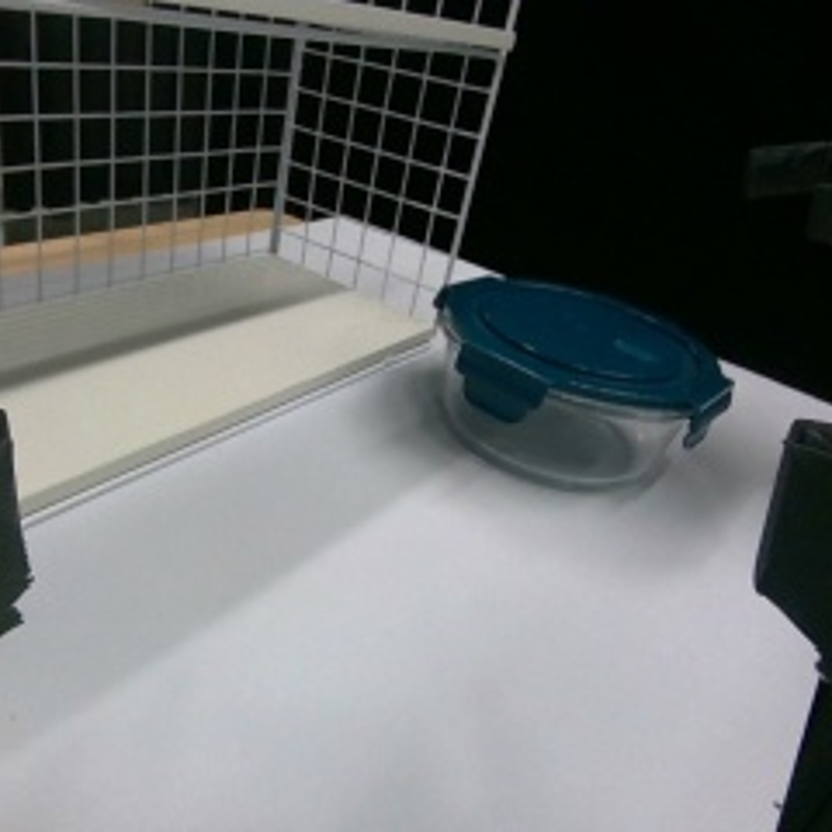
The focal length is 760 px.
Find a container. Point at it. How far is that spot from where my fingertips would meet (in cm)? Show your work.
Where the fingertips would meet: at (383, 466), depth ≈ 11.4 cm
Container: at (573, 348), depth ≈ 38.0 cm
Ahead = object depth - fingertip depth = 38.0 - 11.4 = 26.6 cm
Right of the fingertips ≈ 11.9 cm
Down from the fingertips ≈ -4.2 cm
Distance = sqrt(ahead^2 + right^2 + down^2) = sqrt(26.6^2 + 11.9^2 + (-4.2)^2) = 29.4 cm
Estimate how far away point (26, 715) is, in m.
0.227
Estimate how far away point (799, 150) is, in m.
0.379
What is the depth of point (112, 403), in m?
0.363
